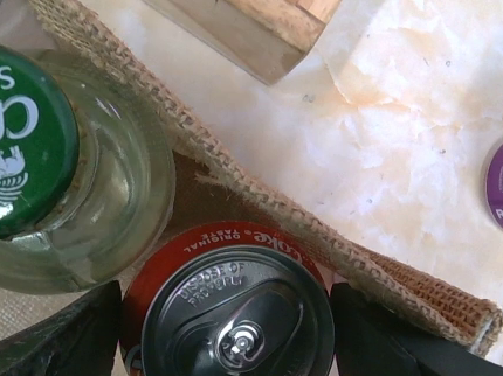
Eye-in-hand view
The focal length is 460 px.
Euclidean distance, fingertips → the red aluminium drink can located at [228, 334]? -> around 35 mm
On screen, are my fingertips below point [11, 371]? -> no
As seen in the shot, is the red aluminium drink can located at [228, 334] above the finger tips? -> no
